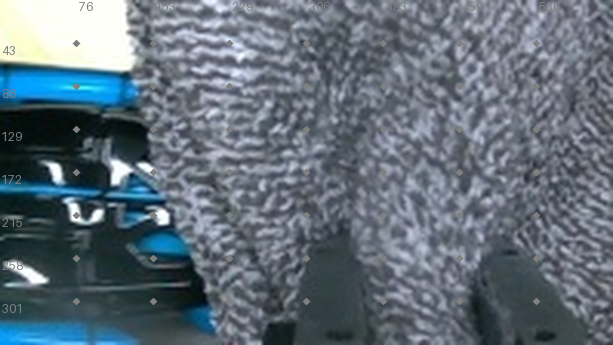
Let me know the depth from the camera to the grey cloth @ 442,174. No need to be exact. 10 cm
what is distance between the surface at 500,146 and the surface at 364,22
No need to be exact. 3 cm
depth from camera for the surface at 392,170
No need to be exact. 10 cm
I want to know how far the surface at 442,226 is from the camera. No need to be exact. 9 cm
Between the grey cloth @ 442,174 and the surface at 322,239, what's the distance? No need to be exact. 2 cm
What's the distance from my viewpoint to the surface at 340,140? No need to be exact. 10 cm
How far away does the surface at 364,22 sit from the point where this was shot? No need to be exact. 10 cm
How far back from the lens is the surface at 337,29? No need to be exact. 10 cm
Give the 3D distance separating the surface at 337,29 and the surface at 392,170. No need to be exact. 2 cm
